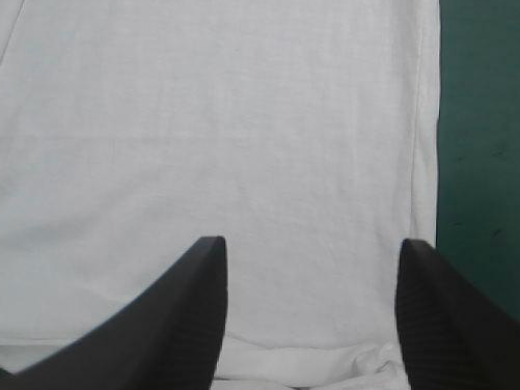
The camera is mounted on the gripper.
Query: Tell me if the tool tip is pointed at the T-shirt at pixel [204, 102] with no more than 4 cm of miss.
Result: no
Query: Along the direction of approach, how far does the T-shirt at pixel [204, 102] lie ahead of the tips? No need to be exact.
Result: approx. 20 cm
